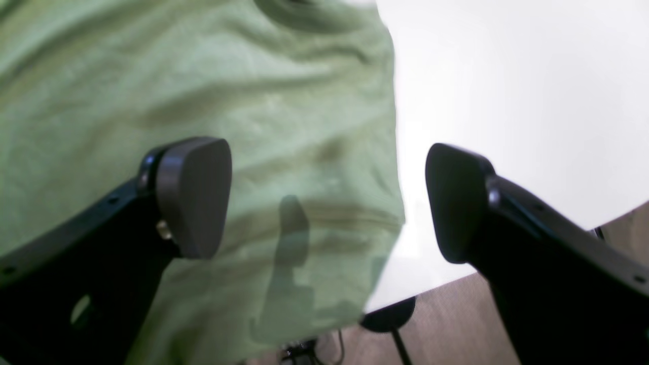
- viewer distance to the t-shirt at column 203, row 85: 21.8 centimetres
- distance from camera to the surface at column 592, row 199: 21.0 centimetres
- spatial distance the surface at column 437, row 94 to the t-shirt at column 203, row 85: 18.3 centimetres
- depth to the surface at column 327, row 202: 21.1 centimetres
- Distance (the surface at column 327, row 202, the surface at column 592, row 199): 20.2 centimetres
- distance camera to the surface at column 273, row 259: 20.9 centimetres
